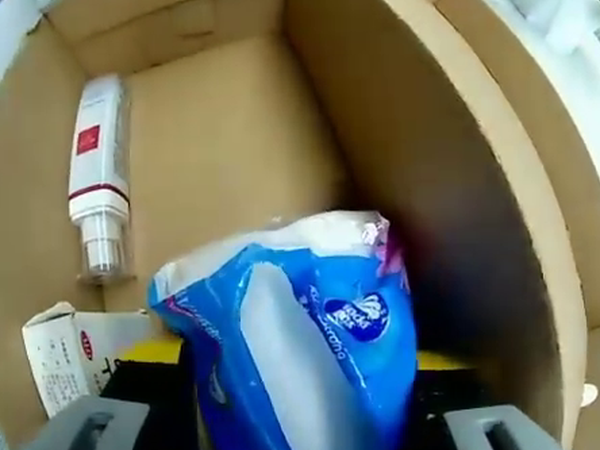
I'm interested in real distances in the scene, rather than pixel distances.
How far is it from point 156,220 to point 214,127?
0.060m

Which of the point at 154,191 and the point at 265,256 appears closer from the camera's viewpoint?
the point at 265,256

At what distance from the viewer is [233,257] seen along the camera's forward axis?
0.084m

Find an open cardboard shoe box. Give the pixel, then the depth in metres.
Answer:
(500,175), 0.057 metres

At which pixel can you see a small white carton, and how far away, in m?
(69, 352), 0.059 m

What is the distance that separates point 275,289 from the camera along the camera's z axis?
7.8cm

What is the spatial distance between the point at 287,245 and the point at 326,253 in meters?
0.013

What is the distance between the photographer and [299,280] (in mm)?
81

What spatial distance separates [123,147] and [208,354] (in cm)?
12.0

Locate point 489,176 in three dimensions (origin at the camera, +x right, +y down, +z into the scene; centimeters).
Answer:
(4.8, -1.2, 6.0)

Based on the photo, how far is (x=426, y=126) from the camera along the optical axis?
79 millimetres

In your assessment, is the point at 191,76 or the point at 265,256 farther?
the point at 191,76

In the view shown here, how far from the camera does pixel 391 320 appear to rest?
0.081m

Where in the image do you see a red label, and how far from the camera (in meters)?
[89, 139], 0.113 meters

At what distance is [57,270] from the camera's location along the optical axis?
0.090 metres

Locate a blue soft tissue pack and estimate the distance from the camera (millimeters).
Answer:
[304,384], 68 millimeters

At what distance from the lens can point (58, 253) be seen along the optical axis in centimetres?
9.4

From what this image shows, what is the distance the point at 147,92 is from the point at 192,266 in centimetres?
13.1

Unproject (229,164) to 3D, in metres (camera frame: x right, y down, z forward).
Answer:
(-0.037, -0.031, 0.143)

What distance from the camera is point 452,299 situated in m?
0.089

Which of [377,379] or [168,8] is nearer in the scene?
[377,379]
